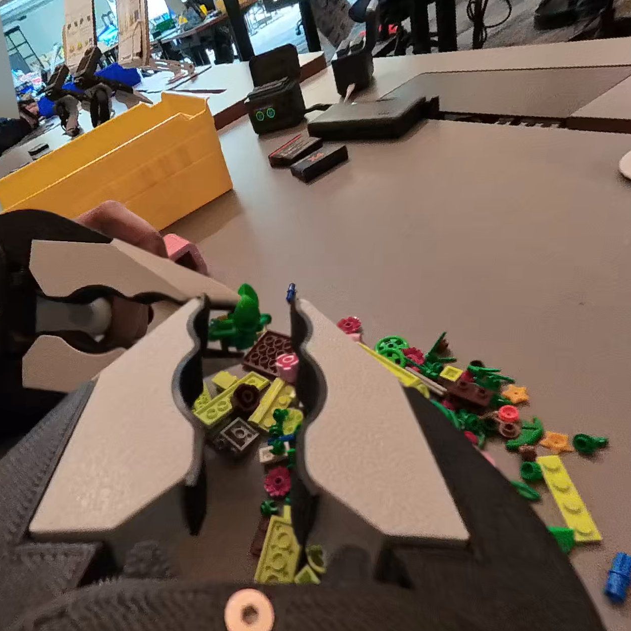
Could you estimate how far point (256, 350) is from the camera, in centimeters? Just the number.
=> 26.7
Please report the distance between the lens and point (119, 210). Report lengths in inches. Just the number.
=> 8.1
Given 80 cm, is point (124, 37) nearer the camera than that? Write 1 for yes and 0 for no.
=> 0
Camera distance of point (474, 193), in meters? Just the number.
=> 0.341
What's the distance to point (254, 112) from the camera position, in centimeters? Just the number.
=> 59.7
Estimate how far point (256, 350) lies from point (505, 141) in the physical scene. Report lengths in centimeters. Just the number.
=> 28.8
